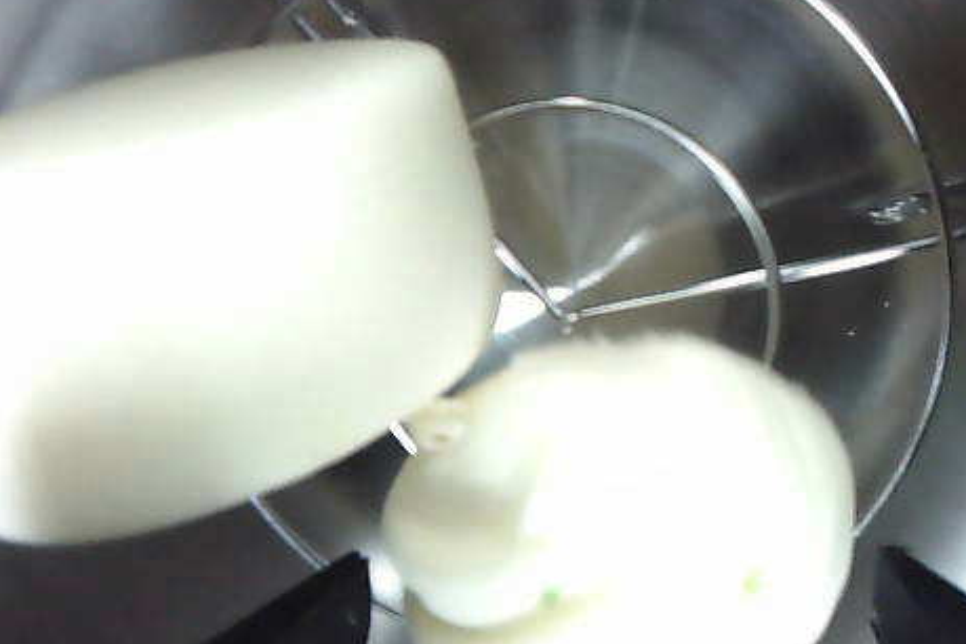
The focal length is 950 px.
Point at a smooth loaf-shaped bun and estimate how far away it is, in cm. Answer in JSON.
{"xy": [186, 316], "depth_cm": 8.7}
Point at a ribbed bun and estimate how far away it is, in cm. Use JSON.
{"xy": [626, 525], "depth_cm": 11.3}
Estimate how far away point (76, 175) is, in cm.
8.5
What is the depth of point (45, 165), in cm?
8.4
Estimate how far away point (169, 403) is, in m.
0.087
